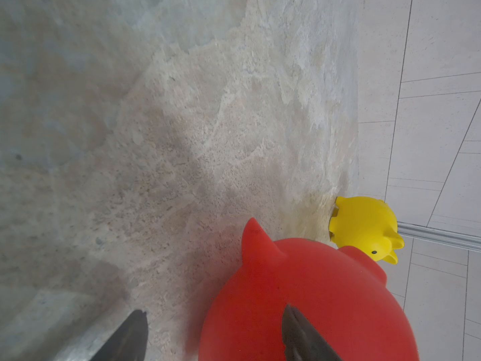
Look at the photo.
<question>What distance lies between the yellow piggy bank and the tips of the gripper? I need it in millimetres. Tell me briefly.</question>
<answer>The yellow piggy bank lies roughly 396 millimetres from the fingertips.</answer>
